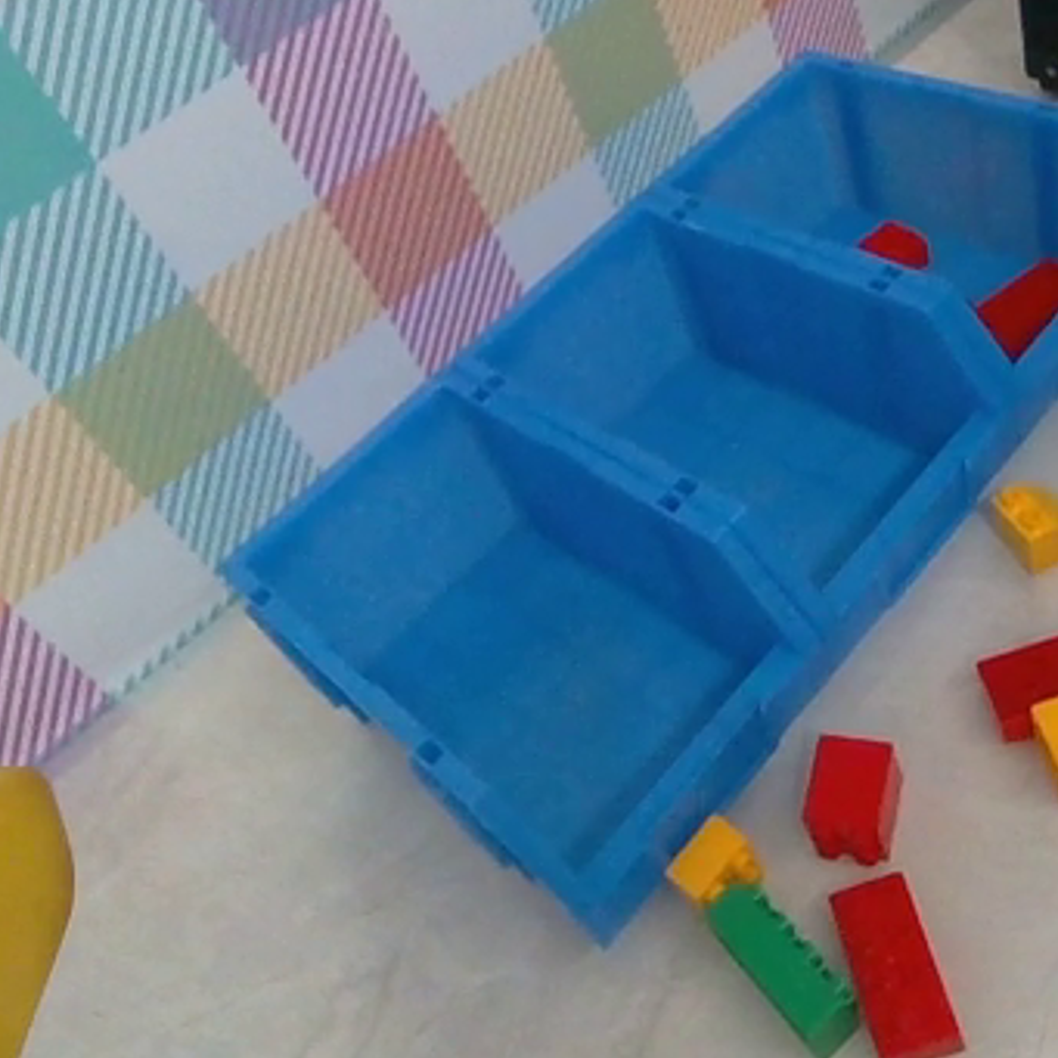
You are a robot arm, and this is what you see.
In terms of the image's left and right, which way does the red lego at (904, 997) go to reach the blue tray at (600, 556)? left
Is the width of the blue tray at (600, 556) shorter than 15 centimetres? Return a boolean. false
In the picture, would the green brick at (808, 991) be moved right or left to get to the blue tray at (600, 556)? left
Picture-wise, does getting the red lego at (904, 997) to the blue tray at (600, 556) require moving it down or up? up
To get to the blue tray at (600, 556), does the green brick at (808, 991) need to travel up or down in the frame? up
